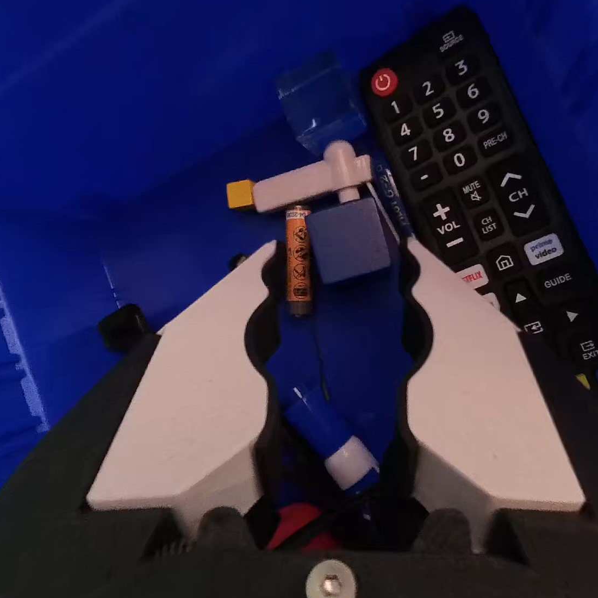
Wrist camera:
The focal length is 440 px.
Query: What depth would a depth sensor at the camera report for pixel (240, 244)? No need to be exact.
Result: About 19 cm.
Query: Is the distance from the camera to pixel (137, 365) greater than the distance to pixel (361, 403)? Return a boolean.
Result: False
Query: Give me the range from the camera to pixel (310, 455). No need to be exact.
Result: About 17 cm.
